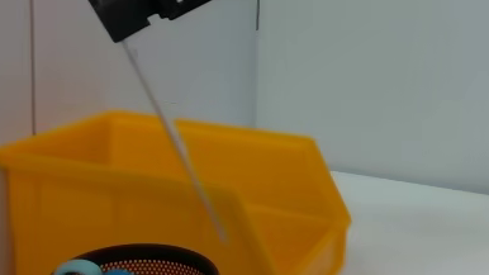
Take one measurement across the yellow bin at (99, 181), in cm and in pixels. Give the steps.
True size ≈ 23.9 cm
Opposite edges: (10, 213), (344, 258)
Size in the image = √((344 − 10)² + (258 − 213)²) = 337 px
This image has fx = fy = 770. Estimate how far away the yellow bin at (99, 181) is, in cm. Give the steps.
Depth = focal length × true size ÷ size in the image = 770 × 23.9 ÷ 337 = 54.6 cm
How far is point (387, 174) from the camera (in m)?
0.91
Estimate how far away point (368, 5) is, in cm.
88.3
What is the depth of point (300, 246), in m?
0.59
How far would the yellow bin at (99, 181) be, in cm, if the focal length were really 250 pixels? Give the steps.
Depth = focal length × true size ÷ size in the image = 250 × 23.9 ÷ 337 = 17.7 cm
